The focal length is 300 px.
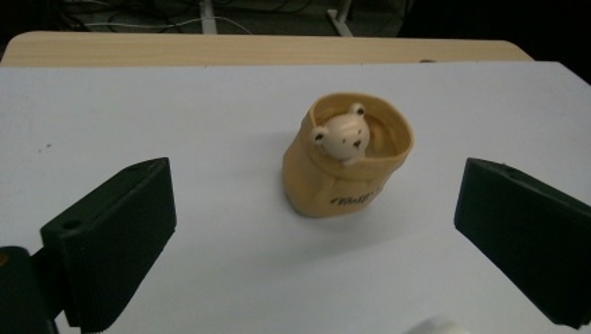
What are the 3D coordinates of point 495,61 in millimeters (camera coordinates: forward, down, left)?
(475, -167, -317)

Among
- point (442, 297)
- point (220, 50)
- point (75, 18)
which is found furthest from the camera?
point (75, 18)

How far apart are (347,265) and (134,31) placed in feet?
5.065

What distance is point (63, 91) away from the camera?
27.8 cm

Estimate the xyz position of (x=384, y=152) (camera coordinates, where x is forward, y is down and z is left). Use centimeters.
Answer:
(24.0, -1.2, -7.0)

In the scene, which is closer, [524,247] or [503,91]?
[524,247]

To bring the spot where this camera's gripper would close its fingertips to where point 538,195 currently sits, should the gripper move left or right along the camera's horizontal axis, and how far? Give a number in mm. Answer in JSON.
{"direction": "right", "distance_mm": 48}

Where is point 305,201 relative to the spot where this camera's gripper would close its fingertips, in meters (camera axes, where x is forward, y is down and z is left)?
(0.117, 0.024, 0.002)

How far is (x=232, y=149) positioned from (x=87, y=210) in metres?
0.213

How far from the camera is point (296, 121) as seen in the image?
0.311 meters

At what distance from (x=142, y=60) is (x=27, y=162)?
0.173 m

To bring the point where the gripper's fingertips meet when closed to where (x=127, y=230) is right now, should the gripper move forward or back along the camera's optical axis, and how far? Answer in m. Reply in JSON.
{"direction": "back", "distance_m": 0.042}

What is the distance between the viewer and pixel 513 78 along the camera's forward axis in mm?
453

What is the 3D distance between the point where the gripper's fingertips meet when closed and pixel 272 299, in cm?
13.0

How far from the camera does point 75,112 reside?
0.874 ft

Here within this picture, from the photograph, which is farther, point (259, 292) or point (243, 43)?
point (243, 43)

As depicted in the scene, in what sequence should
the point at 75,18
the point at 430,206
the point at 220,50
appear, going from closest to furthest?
the point at 430,206
the point at 220,50
the point at 75,18

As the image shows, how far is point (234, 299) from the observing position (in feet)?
0.655

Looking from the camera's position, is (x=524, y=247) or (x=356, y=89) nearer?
(x=524, y=247)

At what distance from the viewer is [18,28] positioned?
1.031m

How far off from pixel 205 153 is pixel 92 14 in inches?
62.00

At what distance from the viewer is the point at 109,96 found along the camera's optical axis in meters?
0.285

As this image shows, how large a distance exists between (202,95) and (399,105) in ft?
0.737

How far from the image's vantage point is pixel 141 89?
0.297 m

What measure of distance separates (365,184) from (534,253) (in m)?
0.139

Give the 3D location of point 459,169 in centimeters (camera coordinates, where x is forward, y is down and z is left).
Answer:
(31.4, 0.2, -17.1)

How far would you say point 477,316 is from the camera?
0.223m
